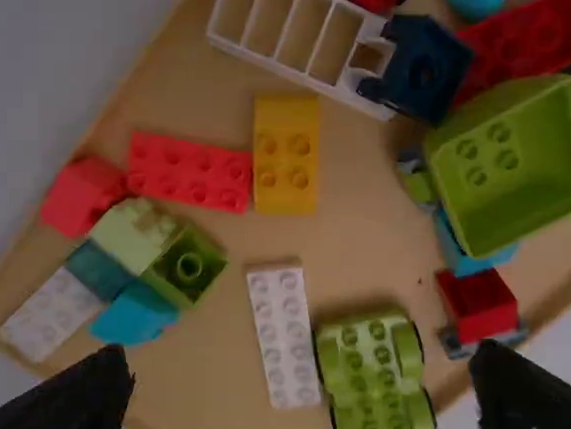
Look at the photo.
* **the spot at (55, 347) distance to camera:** 10 in.
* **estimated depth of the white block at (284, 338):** 9 in.
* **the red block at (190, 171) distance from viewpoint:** 8 in.
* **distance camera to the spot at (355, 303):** 9 in.
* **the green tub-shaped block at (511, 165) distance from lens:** 7 in.
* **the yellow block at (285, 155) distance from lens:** 8 in.
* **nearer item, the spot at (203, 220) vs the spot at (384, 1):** The spot at (384, 1).
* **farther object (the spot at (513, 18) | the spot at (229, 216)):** The spot at (229, 216).
